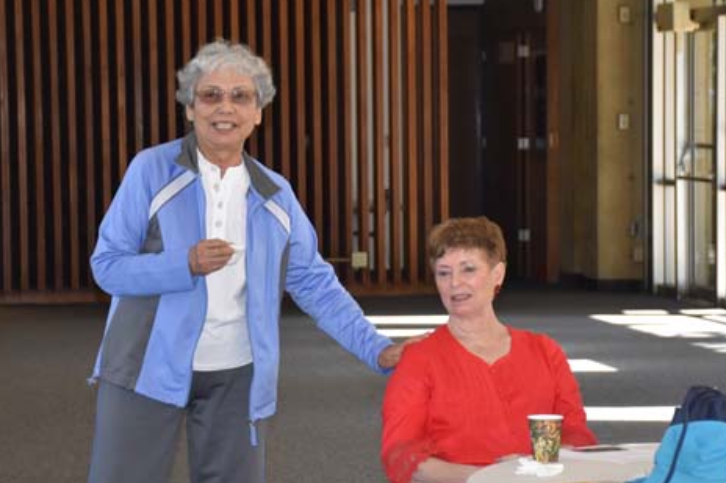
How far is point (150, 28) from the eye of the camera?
599 inches

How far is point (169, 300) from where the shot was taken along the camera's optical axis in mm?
4433

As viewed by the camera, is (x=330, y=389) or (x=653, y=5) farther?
(x=653, y=5)

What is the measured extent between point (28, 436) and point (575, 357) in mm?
3939

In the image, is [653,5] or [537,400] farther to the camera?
[653,5]

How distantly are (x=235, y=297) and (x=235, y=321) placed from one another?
0.06 meters

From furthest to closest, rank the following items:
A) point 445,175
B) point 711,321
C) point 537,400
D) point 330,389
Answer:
point 445,175, point 711,321, point 330,389, point 537,400

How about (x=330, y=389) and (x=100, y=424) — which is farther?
(x=330, y=389)

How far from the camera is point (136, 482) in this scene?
4.48 metres

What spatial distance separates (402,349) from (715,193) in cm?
1010

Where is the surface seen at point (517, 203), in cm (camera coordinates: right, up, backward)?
(155, 38, -1742)

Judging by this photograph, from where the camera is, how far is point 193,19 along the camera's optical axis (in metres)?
15.6

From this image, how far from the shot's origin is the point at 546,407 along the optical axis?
4.45 metres

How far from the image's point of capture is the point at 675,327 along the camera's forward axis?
12973 millimetres

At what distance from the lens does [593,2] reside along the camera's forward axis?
1560 cm

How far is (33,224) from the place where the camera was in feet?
51.0

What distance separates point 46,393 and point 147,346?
597 centimetres

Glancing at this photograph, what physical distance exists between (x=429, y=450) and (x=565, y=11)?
1247 centimetres

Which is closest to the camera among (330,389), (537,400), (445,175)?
(537,400)

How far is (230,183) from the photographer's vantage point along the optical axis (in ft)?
15.1

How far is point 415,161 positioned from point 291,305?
5.78 feet

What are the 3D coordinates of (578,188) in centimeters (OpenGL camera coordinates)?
(202, 50, -1626)

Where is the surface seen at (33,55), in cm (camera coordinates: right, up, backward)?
(-288, 163, -1521)
